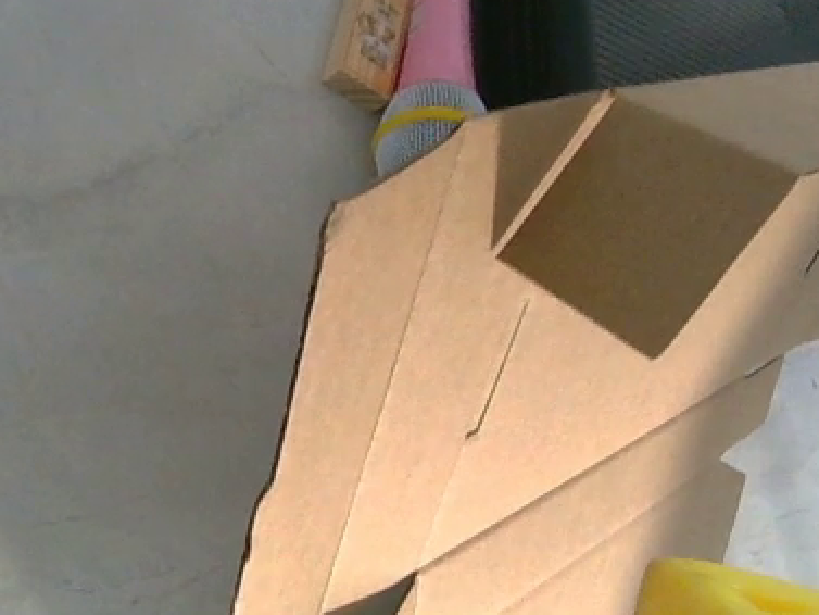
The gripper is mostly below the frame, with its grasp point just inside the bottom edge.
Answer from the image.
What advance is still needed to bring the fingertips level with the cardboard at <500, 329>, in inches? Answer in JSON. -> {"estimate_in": 3.6}
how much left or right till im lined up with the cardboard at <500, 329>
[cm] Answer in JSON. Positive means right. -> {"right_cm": 4.6}
